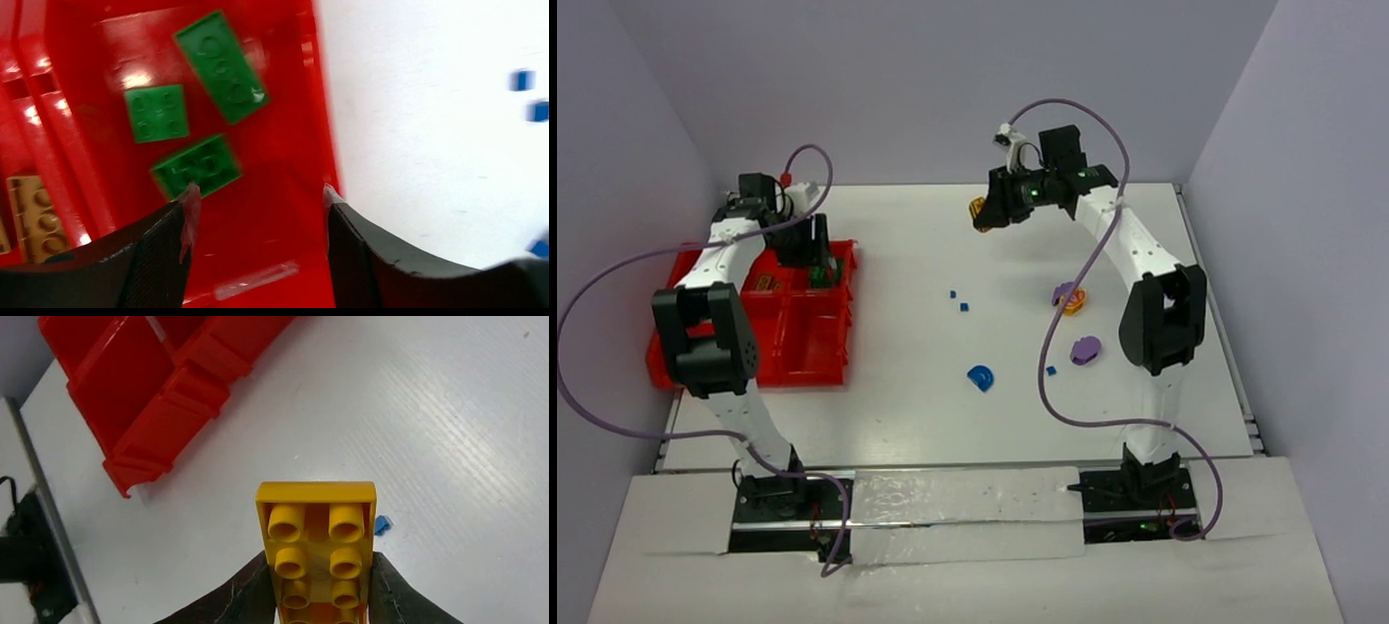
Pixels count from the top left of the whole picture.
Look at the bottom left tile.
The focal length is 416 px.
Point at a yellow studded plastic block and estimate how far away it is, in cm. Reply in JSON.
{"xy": [315, 528], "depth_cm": 11.8}
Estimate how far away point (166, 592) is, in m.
0.469
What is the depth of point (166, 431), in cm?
43.1
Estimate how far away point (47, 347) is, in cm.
64.5
